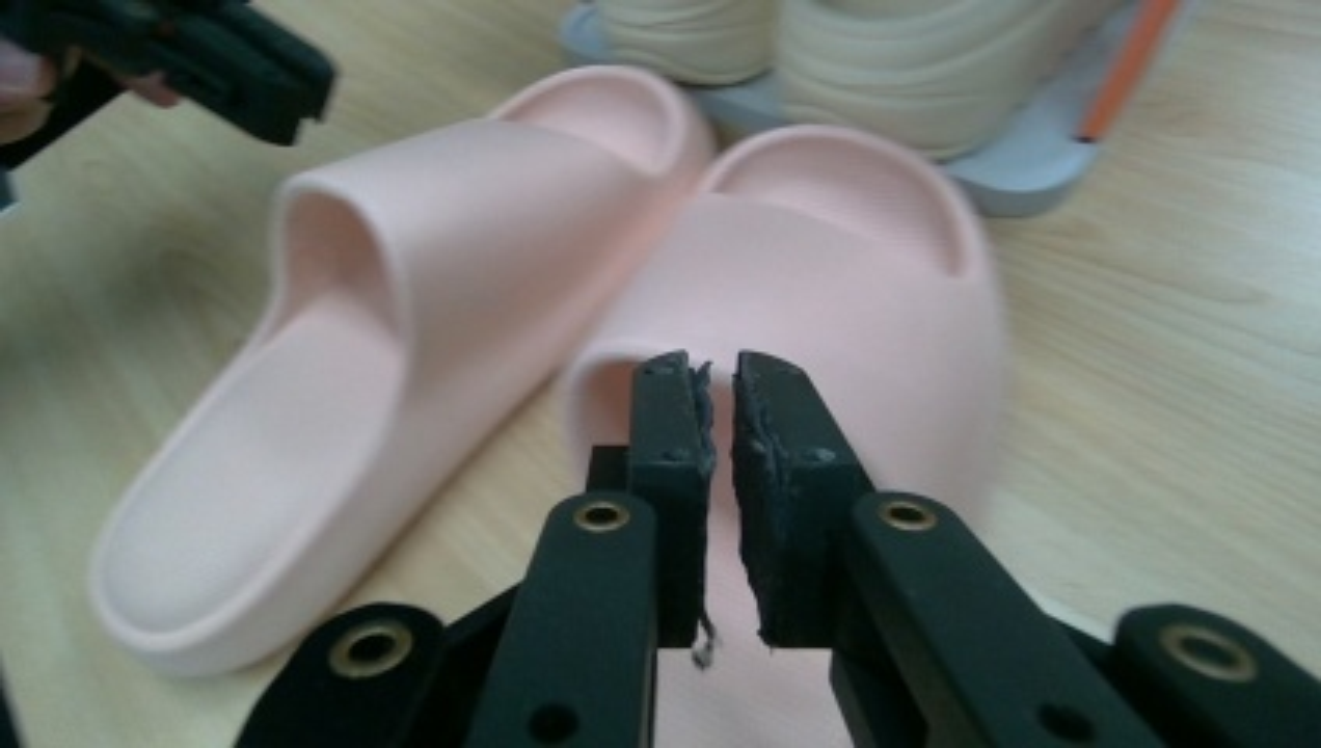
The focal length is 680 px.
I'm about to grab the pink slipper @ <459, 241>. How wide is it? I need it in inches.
3.6
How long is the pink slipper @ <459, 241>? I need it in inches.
9.6
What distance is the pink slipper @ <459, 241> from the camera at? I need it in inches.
7.3
